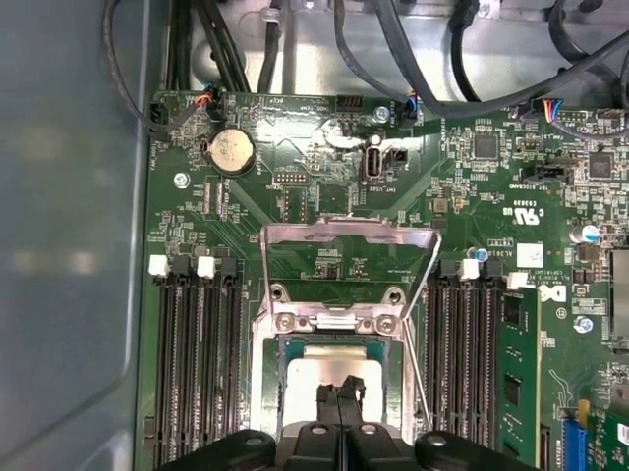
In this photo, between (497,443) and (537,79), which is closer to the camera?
(497,443)

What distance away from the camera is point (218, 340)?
0.590 feet

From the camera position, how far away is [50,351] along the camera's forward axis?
0.121 meters

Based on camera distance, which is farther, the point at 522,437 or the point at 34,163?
the point at 522,437

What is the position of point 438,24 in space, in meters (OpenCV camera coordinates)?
(0.067, -0.116, 0.206)

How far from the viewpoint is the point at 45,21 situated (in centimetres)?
11.3

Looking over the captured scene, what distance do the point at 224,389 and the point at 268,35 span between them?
0.590ft

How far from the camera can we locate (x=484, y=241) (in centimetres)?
18.9

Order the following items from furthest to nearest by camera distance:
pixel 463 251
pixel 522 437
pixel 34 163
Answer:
pixel 463 251 → pixel 522 437 → pixel 34 163

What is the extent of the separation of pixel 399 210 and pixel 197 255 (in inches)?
3.89

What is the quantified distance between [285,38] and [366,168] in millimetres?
89

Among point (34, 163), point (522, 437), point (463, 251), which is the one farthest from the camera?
point (463, 251)

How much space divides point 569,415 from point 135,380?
207mm

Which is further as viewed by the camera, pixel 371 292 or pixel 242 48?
pixel 242 48

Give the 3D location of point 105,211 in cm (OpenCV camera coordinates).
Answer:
(-8.2, -1.2, 15.2)

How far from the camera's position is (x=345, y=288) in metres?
0.185

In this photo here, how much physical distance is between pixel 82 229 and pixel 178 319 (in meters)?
0.062

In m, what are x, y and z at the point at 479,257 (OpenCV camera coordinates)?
(0.077, 0.008, 0.181)

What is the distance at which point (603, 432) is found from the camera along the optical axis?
165mm

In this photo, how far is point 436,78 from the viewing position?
205 mm

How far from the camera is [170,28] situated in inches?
7.97

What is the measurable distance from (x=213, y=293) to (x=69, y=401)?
68 mm

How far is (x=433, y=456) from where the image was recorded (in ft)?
0.311
